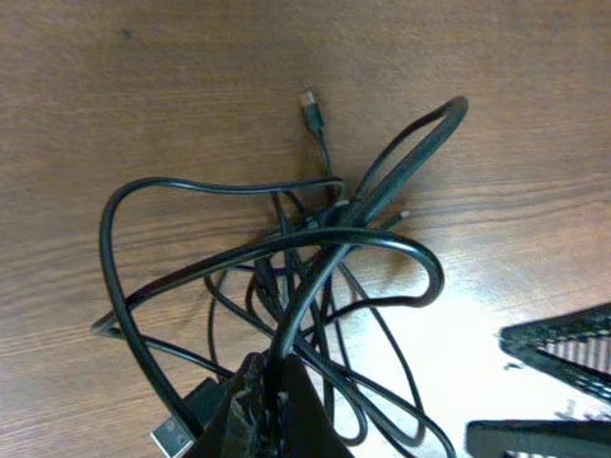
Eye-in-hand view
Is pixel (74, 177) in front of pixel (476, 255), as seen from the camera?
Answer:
yes
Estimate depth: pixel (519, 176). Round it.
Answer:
It's roughly 0.33m from the lens.
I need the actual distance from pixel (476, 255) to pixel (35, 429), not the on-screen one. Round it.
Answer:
About 0.32m, straight-line.
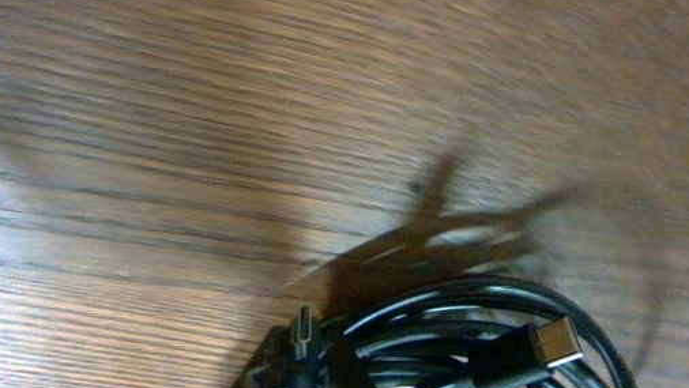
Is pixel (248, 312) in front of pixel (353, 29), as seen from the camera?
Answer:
no
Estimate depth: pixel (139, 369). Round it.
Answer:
It's roughly 0.11m from the lens.
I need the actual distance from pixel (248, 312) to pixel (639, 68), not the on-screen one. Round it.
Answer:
About 0.11m, straight-line.
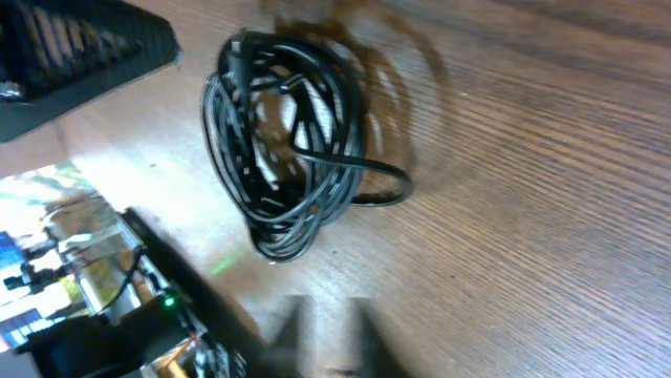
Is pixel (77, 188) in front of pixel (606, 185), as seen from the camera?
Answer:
no
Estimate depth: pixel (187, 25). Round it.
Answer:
It's roughly 0.22m from the lens.
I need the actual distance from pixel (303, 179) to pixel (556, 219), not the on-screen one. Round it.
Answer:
About 0.12m, straight-line.
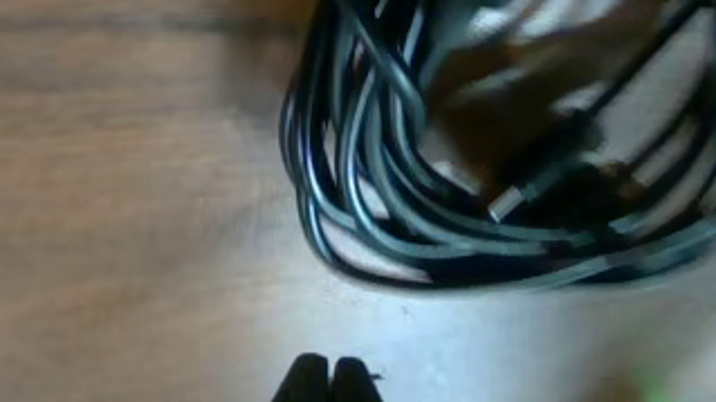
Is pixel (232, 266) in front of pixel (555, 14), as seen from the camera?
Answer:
no
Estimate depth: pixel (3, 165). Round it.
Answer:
It's roughly 0.13m from the lens.
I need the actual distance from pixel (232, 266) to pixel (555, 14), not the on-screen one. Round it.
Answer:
About 0.09m, straight-line.
